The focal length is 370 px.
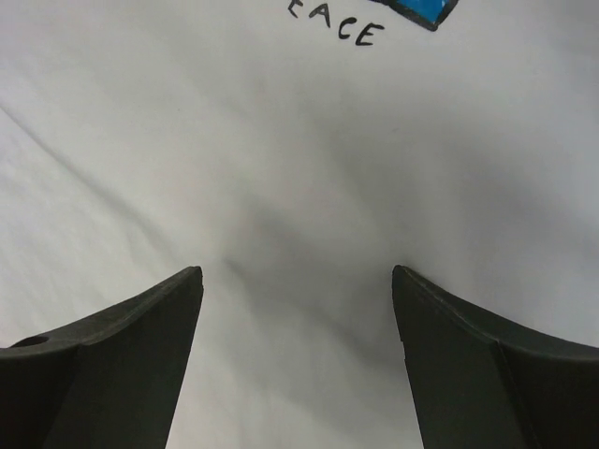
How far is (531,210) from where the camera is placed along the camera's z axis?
0.129 m

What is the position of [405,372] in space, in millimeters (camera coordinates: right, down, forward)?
(45, 61, 155)

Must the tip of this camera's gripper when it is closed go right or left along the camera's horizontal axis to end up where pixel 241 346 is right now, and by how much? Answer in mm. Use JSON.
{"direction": "left", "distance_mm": 28}

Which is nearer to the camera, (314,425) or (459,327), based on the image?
(459,327)

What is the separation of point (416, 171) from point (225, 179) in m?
0.087

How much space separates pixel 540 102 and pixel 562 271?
0.059 m

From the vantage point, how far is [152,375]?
0.100 metres

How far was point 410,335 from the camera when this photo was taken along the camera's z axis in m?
0.126

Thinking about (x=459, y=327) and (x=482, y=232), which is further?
(x=482, y=232)

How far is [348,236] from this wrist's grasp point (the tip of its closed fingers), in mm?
28

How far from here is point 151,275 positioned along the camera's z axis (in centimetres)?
20.2

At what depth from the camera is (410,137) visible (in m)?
0.141

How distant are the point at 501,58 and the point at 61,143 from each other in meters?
0.228

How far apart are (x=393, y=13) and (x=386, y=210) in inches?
2.92

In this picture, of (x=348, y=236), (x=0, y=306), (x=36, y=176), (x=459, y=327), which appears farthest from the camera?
(x=0, y=306)

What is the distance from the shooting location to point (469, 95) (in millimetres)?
131

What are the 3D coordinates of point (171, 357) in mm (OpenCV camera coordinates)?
(-40, 41, 115)

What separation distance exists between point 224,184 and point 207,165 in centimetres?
1.3

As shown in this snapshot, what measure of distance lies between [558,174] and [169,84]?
0.170m

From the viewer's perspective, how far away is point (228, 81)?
0.167 meters

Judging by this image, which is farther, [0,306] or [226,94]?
[0,306]

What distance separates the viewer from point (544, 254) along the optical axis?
129 mm

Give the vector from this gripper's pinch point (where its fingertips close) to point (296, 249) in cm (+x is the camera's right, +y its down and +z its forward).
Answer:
(0.0, -1.0, 1.7)

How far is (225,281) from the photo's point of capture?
0.602 ft

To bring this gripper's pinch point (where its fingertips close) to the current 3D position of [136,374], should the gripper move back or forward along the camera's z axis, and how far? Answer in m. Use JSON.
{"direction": "back", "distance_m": 0.059}

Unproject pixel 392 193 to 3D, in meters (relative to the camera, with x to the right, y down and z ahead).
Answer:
(0.037, -0.014, 0.147)

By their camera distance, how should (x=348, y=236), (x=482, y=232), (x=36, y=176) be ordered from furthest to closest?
1. (x=36, y=176)
2. (x=348, y=236)
3. (x=482, y=232)
